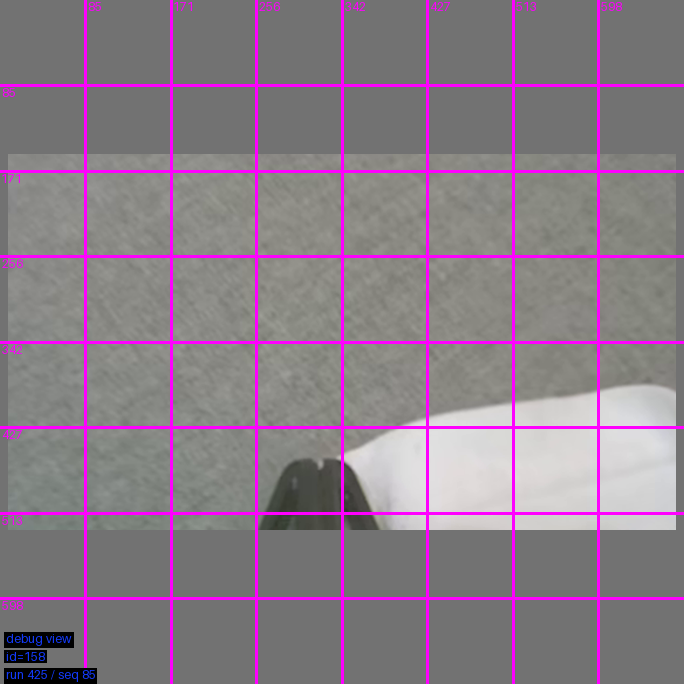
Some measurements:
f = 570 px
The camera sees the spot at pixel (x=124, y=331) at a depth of 108 mm.
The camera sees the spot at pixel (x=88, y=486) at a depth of 95 mm.
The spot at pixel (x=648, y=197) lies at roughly 142 mm from the camera.
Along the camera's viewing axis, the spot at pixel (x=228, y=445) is 102 mm out.
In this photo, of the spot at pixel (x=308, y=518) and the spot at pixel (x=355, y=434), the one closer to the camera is the spot at pixel (x=308, y=518).
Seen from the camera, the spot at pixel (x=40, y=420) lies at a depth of 98 mm.
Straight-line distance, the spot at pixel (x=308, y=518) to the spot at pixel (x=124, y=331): 52 mm.
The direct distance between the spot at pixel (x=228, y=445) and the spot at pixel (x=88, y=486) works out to 25 mm.
